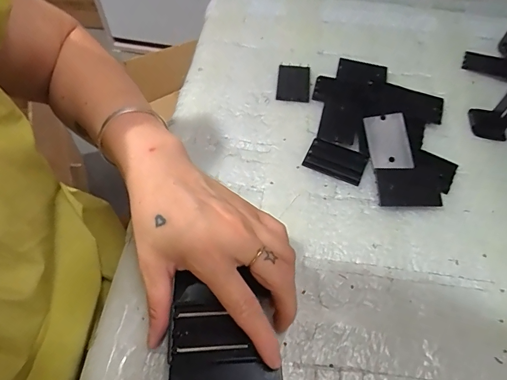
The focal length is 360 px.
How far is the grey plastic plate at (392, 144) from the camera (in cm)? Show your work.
Endpoints: (384, 114), (395, 168)
Physical size ≈ 5.1 cm
Apparent size = √((395 − 384)² + (168 − 114)²) = 55 px
Depth = focal length × physical size / apparent size = 360 × 5.1 / 55 = 33.4 cm
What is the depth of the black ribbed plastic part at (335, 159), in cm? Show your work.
Endpoints: (308, 150), (363, 171)
Physical size ≈ 5.6 cm
Apparent size = √((363 − 308)² + (171 − 150)²) = 59 px
Depth = focal length × physical size / apparent size = 360 × 5.6 / 59 = 34.2 cm
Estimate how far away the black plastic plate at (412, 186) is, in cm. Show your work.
Endpoints: (377, 186), (439, 186)
Physical size ≈ 5.5 cm
Apparent size = 439 − 377 = 62 px
Depth = focal length × physical size / apparent size = 360 × 5.5 / 62 = 31.9 cm
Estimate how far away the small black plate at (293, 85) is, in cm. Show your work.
Endpoints: (293, 65), (293, 101)
Physical size ≈ 3.9 cm
Apparent size = 101 − 65 = 36 px
Depth = focal length × physical size / apparent size = 360 × 3.9 / 36 = 39.0 cm
